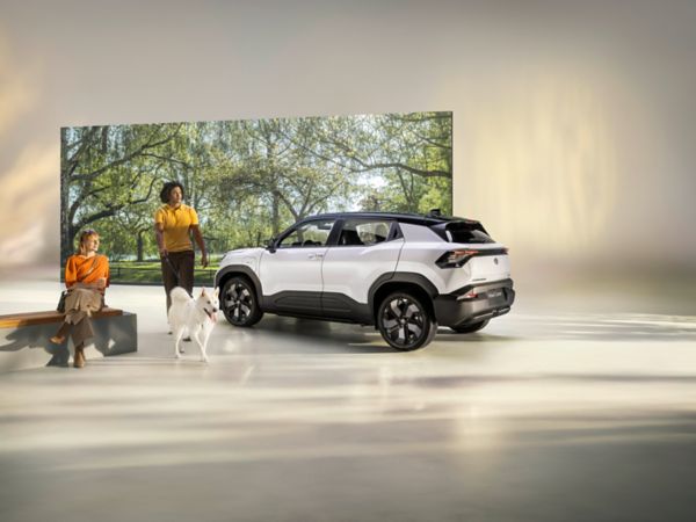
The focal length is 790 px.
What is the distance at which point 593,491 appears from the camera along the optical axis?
145 inches

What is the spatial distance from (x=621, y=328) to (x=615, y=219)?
5.24m

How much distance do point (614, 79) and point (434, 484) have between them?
500 inches

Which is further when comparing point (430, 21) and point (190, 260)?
point (430, 21)

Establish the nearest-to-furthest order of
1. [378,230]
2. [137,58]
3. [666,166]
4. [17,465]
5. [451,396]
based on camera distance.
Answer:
1. [17,465]
2. [451,396]
3. [378,230]
4. [666,166]
5. [137,58]

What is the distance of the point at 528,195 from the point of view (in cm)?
1510

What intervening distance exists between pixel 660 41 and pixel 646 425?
11547 millimetres

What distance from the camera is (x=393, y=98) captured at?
15.8 m

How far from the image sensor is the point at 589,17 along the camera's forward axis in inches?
587

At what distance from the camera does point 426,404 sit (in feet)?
18.4

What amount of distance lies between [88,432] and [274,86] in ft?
42.3

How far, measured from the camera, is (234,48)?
668 inches

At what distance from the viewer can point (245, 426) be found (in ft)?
16.3

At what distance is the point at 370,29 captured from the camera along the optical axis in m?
15.9

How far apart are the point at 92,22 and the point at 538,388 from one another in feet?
50.1

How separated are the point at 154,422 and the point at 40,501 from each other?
4.87 feet

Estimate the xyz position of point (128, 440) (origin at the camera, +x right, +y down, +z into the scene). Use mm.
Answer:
(-1289, 1051, 4605)

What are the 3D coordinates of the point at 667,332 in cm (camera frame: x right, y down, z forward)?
(393, 88, 966)

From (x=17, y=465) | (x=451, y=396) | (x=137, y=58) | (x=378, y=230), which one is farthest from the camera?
(x=137, y=58)

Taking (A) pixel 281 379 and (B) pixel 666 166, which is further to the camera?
(B) pixel 666 166

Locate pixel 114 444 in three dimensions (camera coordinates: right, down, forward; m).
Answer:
(-1.34, 1.05, 4.50)

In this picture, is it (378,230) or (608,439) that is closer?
(608,439)

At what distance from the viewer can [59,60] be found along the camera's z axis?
18.4 m
